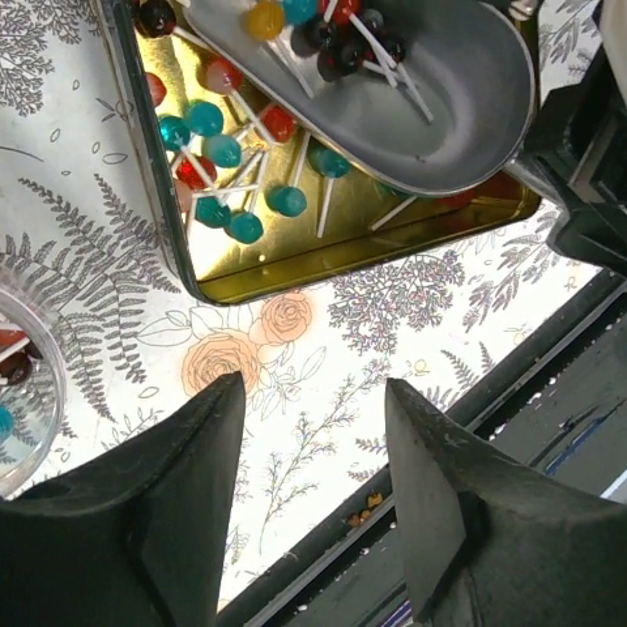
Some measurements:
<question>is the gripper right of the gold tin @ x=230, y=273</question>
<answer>Yes</answer>
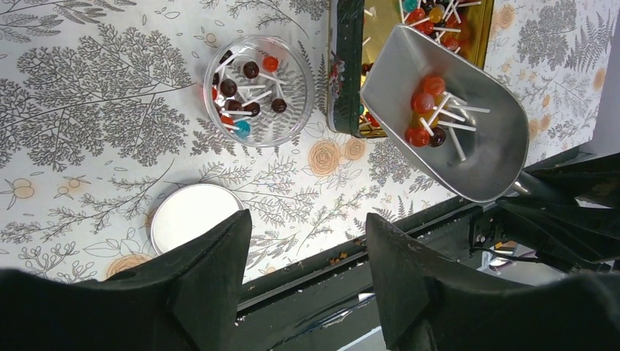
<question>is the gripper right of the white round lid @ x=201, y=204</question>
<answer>Yes</answer>
